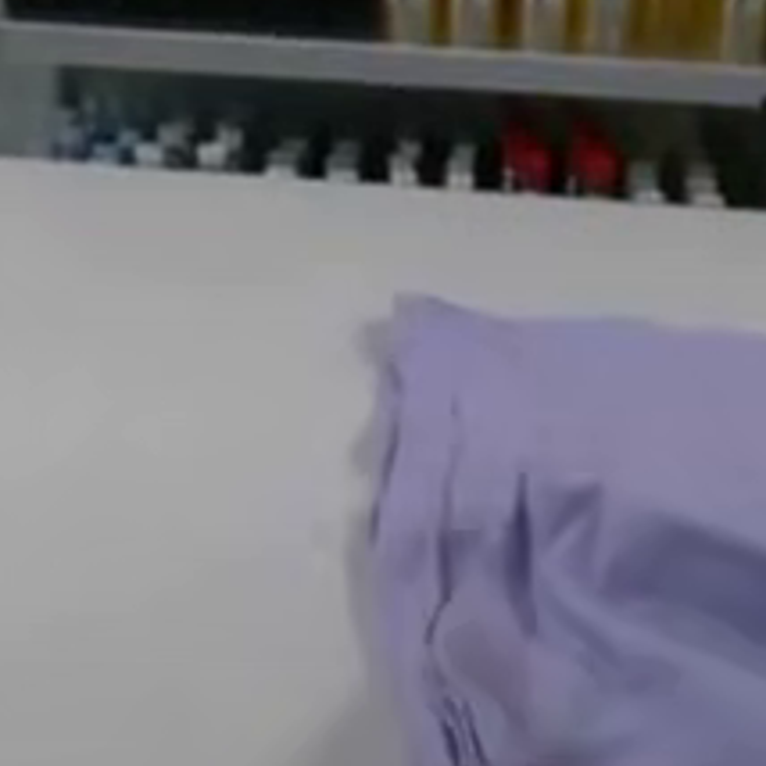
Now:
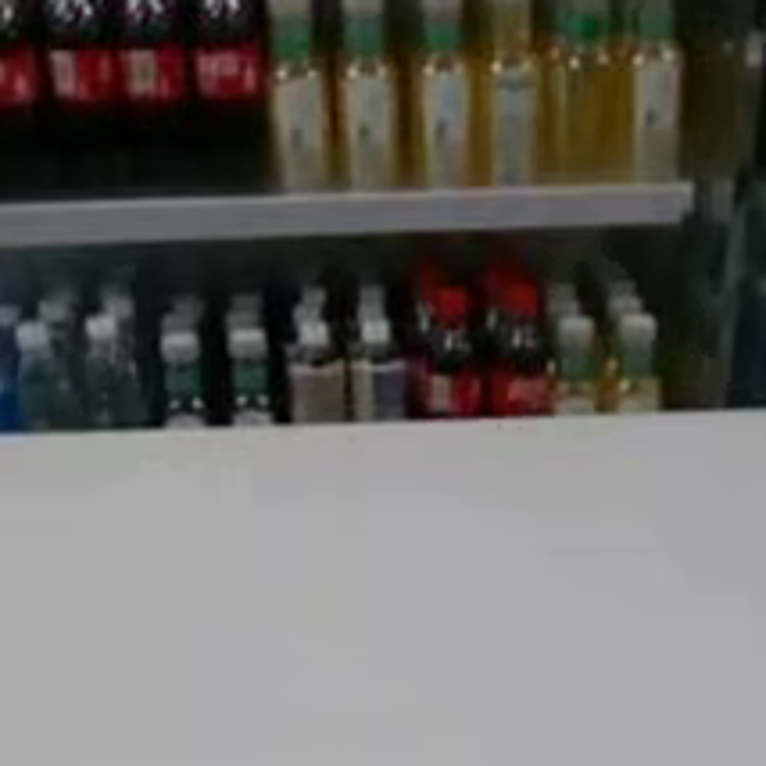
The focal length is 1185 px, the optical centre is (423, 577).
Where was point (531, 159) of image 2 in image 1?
[623, 31]
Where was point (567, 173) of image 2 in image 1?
[655, 49]
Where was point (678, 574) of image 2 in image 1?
[590, 298]
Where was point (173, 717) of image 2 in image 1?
[188, 331]
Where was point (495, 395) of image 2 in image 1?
hidden
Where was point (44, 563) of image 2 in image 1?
[115, 242]
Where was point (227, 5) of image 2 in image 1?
out of view
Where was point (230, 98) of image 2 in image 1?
out of view
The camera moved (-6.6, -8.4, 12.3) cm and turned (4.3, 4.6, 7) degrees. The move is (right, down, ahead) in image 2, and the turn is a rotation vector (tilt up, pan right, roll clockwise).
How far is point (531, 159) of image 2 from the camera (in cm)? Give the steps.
Same point in image 1: (623, 31)
Lens distortion: small
Without the rotation = (623, 31) rotated by (-4.3, -4.6, -7) degrees = (462, 125)
Parallax in x = 462 - 531 = -69 px
Pixels from centre = 462 - 423 = 39 px
Depth = (focal length · move right - pixels from centre · move ahead) / parallax = (1185 · (-6.6) - 39 · 12.3) / (-69) = (-7821 - 479.7) / (-69) = -8300.7 / (-69) = 120.3 cm
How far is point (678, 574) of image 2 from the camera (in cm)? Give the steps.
Same point in image 1: (590, 298)
Lens distortion: small
Without the rotation = (590, 298) rotated by (-4.3, -4.6, -7) degrees = (463, 380)
Parallax in x = 463 - 678 = -215 px
Pixels from centre = 463 - 423 = 40 px
Depth = (focal length · move right - pixels from centre · move ahead) / parallax = (1185 · (-6.6) - 40 · 12.3) / (-215) = (-7821 - 492) / (-215) = -8313 / (-215) = 38.7 cm
